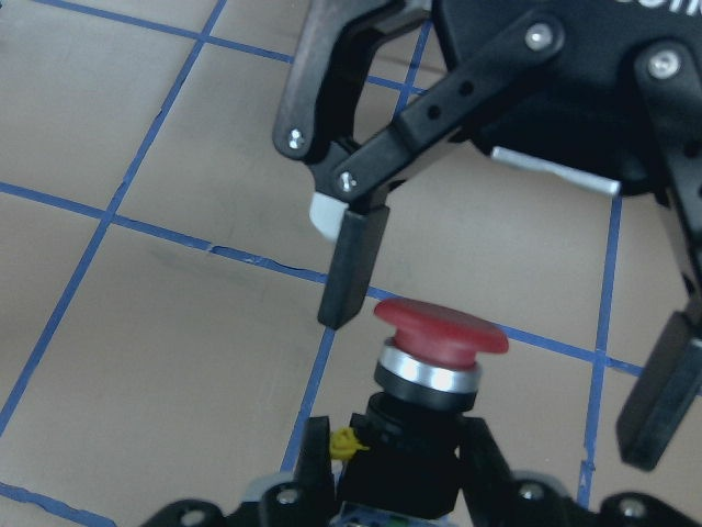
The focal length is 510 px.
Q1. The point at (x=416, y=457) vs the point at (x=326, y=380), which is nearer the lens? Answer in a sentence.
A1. Comparing the point at (x=416, y=457) and the point at (x=326, y=380), the smaller distance from the camera belongs to the point at (x=416, y=457).

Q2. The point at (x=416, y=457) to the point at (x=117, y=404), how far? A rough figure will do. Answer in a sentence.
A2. The point at (x=416, y=457) and the point at (x=117, y=404) are 15 inches apart.

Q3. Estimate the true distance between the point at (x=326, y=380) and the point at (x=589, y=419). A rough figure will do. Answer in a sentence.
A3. The actual distance between the point at (x=326, y=380) and the point at (x=589, y=419) is close to 9 inches.

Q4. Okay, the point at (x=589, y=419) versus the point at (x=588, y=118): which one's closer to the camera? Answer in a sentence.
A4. Of the point at (x=589, y=419) and the point at (x=588, y=118), the shallower in depth is the point at (x=588, y=118).

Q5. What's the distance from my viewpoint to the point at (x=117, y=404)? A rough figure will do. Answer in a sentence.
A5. The distance from the camera to the point at (x=117, y=404) is 17 inches.

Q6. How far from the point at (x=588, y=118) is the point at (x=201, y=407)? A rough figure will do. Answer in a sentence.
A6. The straight-line distance between the point at (x=201, y=407) and the point at (x=588, y=118) is 16 inches.

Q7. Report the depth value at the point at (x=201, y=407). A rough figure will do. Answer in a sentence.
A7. The point at (x=201, y=407) is at a depth of 17 inches.

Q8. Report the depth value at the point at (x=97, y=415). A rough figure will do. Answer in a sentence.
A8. Measured from the camera, the point at (x=97, y=415) is 17 inches away.

